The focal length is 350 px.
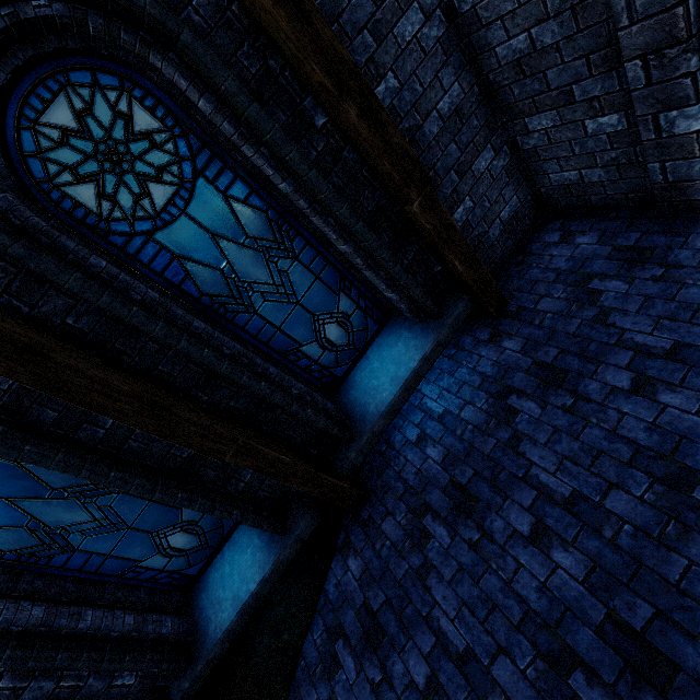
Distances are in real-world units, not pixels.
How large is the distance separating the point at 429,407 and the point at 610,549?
2.10 meters

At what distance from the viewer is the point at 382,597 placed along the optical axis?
11.3 ft

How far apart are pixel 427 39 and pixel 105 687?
717 centimetres

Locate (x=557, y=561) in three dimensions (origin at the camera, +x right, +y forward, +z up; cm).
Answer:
(159, 268, -162)

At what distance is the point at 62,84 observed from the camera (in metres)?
2.51

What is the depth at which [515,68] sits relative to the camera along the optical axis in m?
3.34

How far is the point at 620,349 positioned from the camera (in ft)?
10.4

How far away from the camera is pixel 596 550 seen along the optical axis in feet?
8.41

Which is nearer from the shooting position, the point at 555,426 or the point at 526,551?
the point at 526,551

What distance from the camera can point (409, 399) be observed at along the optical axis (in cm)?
454

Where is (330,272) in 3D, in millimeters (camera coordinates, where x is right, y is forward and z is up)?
(-215, 3932, 866)

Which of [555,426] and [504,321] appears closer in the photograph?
[555,426]

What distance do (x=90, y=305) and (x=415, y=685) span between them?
3.98 meters

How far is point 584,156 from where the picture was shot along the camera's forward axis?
12.0 ft

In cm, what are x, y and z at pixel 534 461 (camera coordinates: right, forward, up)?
(166, 316, -100)

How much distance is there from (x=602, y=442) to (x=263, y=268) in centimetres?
344

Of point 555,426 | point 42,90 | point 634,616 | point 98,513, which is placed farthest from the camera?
point 98,513

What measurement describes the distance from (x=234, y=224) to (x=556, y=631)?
4169 mm

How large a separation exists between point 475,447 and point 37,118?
455cm

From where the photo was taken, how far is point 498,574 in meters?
2.89

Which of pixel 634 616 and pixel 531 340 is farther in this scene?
pixel 531 340

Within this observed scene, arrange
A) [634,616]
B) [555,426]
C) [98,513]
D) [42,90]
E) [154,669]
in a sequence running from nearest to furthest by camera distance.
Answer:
1. [634,616]
2. [42,90]
3. [555,426]
4. [98,513]
5. [154,669]

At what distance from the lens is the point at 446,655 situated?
284 centimetres
